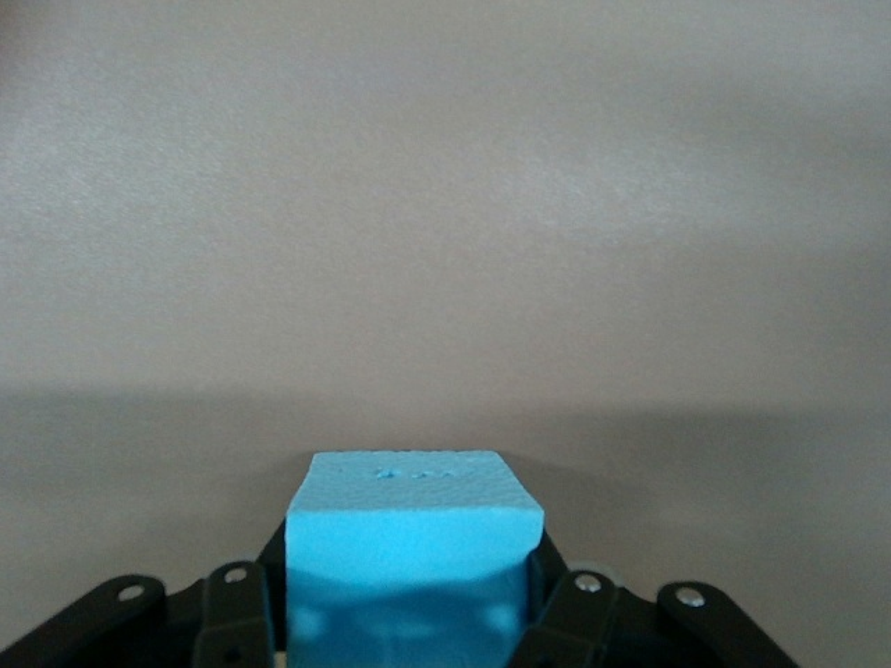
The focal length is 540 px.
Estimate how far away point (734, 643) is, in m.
0.093
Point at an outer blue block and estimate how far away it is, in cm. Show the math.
Location: (409, 546)
Edge pixels: (287, 559), (525, 559)
Span in pixels = 525 - 287 = 238 px
Actual span ≈ 5.2 cm
Depth = focal length · actual span / span in pixels = 540 · 5.2 / 238 = 11.8 cm
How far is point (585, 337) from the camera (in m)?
0.184
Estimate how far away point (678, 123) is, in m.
0.181
